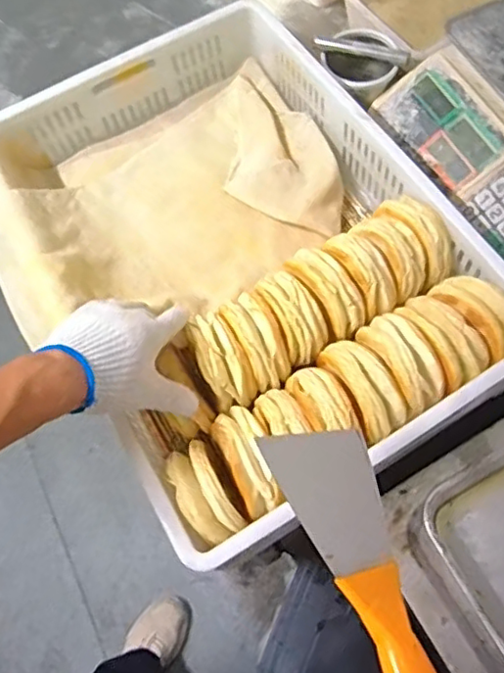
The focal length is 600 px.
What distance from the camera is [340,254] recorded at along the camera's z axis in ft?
2.059

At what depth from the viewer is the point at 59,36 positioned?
39.70 inches

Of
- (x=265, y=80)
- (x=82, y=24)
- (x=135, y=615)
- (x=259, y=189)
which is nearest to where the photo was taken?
(x=259, y=189)

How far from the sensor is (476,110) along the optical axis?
0.734 meters

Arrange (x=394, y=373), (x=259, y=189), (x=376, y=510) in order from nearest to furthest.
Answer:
(x=376, y=510) < (x=394, y=373) < (x=259, y=189)

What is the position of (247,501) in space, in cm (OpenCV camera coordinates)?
(-0.4, 14.9, 55.4)

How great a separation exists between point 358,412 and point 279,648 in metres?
0.636

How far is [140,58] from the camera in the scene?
0.796 m

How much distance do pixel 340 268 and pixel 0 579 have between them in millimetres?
1239

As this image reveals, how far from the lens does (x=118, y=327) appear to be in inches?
21.22

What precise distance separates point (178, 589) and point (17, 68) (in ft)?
3.580

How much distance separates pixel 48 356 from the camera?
486 millimetres

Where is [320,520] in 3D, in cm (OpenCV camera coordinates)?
(4.4, 11.7, 38.7)

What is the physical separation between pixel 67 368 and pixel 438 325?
35.2 cm

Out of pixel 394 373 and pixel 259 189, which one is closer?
pixel 394 373

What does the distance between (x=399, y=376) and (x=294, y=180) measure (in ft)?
1.064

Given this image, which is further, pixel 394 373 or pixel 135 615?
pixel 135 615

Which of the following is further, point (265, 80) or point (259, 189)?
point (265, 80)

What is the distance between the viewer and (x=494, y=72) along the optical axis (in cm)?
73.3

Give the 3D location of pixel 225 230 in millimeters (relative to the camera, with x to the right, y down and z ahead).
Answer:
(-33, -135, 762)

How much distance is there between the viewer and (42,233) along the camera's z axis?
676 millimetres

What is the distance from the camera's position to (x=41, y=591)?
1.432 meters

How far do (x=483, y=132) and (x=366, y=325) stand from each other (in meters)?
0.310
